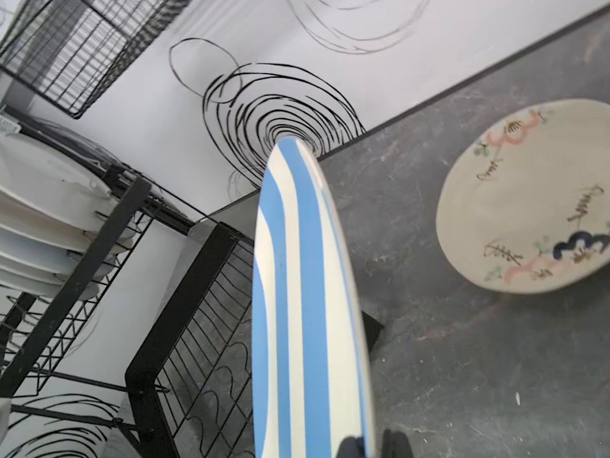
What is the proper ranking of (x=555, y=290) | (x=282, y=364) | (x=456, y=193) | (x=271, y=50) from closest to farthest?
(x=282, y=364) → (x=555, y=290) → (x=456, y=193) → (x=271, y=50)

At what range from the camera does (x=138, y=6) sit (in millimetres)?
565

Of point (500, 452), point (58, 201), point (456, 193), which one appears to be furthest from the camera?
point (58, 201)

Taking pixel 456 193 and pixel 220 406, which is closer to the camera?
pixel 456 193

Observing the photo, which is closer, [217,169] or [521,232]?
[521,232]

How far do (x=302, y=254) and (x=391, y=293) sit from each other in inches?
12.16

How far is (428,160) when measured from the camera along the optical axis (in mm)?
493

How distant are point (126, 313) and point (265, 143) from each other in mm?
482

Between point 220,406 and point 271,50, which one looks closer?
point 220,406

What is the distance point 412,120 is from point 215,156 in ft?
1.449

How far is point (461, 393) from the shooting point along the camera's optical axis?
321 millimetres

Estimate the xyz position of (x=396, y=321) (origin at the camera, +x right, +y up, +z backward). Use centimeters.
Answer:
(10.3, -9.6, -41.2)

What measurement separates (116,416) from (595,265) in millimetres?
884

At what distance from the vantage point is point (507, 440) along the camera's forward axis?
0.908 ft

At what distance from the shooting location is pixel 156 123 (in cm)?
80.7

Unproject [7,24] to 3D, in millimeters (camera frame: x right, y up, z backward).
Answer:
(-449, 298, -693)

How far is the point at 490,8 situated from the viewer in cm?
45.7

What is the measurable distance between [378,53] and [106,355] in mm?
779

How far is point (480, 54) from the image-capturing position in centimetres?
50.3

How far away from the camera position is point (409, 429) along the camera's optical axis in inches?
13.51

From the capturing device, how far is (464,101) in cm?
49.2

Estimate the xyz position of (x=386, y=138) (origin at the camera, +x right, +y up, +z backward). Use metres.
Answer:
(0.129, 0.131, -0.585)

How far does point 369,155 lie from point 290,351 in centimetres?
47.3
